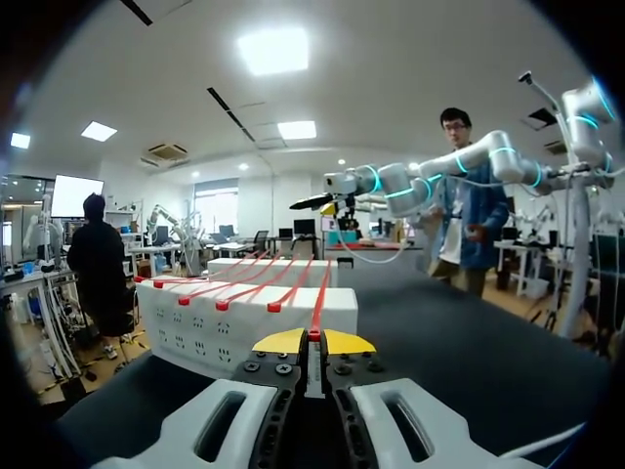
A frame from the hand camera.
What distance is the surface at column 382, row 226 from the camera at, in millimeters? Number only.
5183
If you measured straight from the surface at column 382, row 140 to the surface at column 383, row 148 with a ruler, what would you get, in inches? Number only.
14.6
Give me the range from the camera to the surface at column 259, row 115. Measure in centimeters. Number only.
256.0
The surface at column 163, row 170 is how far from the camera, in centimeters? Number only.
375.9
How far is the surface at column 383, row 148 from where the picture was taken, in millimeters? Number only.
3860
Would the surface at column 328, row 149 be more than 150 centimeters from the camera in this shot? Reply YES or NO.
YES
